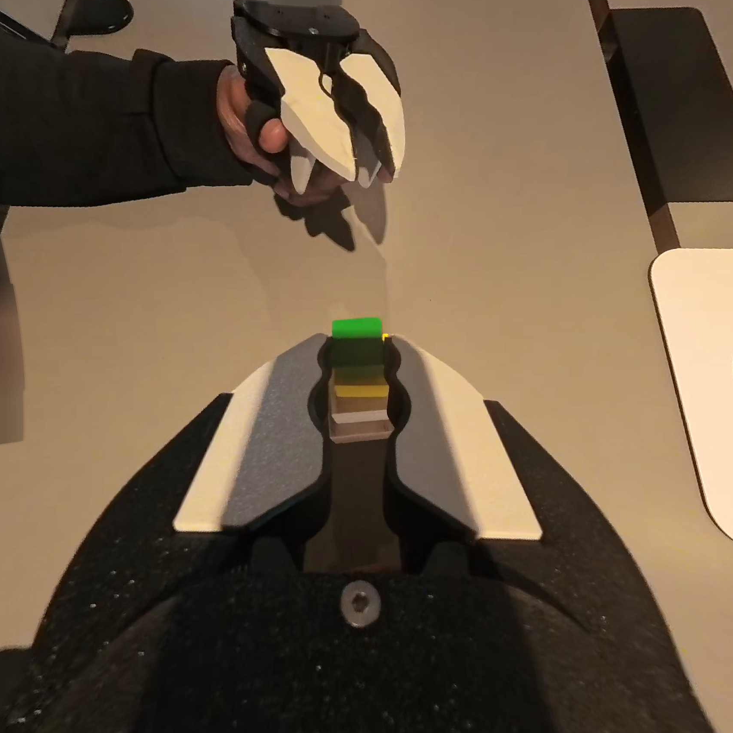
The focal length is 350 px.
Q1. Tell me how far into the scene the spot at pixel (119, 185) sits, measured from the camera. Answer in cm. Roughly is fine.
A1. 30 cm

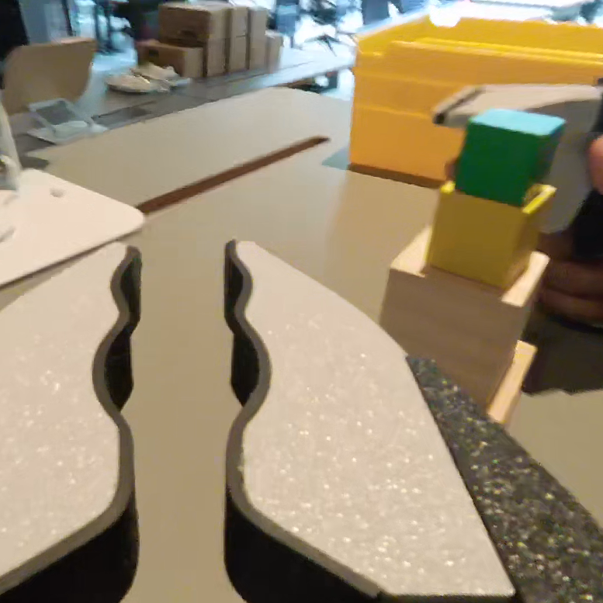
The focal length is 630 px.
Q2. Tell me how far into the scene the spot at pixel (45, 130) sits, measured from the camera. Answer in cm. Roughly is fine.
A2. 188 cm

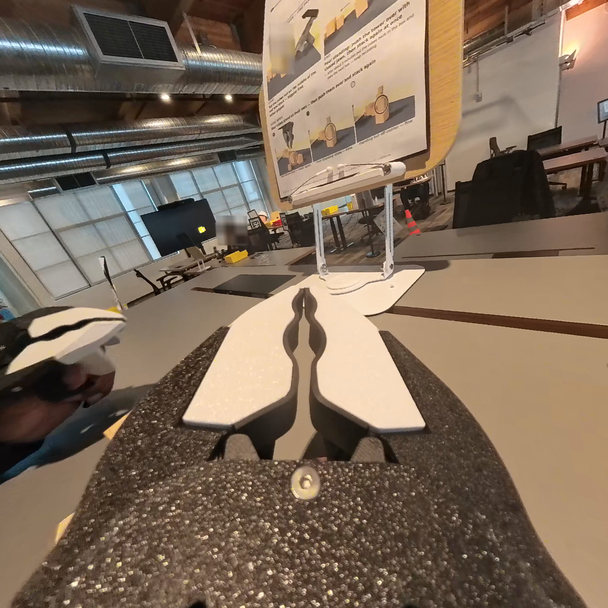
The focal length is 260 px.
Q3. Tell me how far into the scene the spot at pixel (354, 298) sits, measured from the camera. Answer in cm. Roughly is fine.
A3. 39 cm

